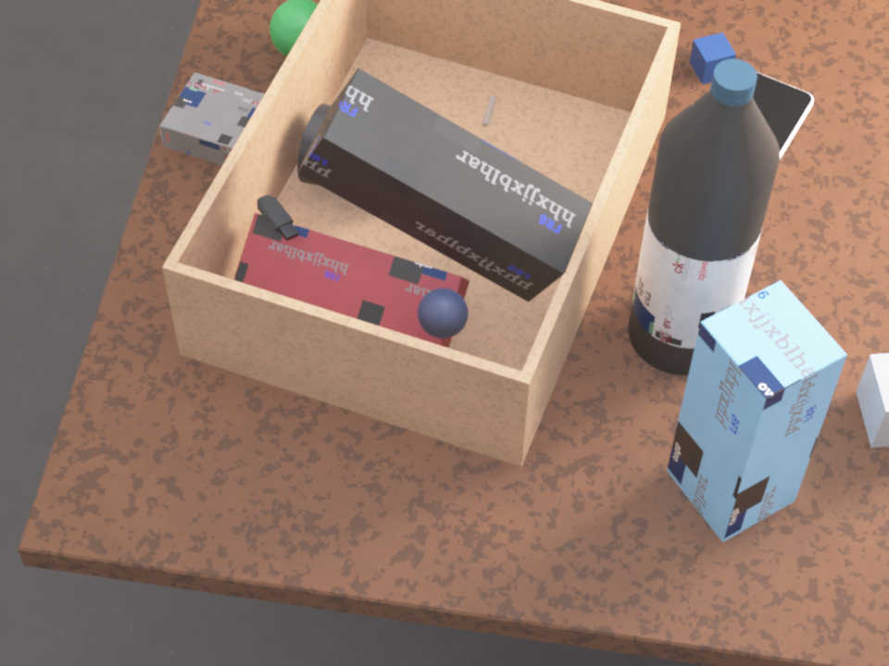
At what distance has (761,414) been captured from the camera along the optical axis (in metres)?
1.18

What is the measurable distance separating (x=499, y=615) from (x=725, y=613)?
170 mm

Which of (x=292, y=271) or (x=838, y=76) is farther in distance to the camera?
(x=838, y=76)

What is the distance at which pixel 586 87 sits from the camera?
5.193 ft

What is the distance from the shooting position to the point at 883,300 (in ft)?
4.83

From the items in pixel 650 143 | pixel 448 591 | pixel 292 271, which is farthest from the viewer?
pixel 650 143

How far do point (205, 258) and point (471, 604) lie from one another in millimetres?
352

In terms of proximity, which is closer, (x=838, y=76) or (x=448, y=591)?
(x=448, y=591)

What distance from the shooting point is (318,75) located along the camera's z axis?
1529 millimetres

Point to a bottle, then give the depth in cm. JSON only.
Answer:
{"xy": [702, 217], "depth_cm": 125.8}

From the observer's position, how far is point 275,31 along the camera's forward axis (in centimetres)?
159.1

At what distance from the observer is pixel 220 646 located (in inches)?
76.41

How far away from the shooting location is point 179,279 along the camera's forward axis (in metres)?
1.34

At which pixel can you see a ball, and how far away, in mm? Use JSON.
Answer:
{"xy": [443, 313], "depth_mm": 1337}

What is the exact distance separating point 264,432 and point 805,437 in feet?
1.40

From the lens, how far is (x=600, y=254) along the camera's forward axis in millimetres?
1445

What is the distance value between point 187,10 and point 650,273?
4.434 feet

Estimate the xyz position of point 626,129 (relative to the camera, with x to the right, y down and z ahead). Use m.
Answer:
(0.150, -0.167, 1.419)

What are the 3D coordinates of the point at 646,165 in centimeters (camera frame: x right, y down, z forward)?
(18.2, -15.1, 155.5)
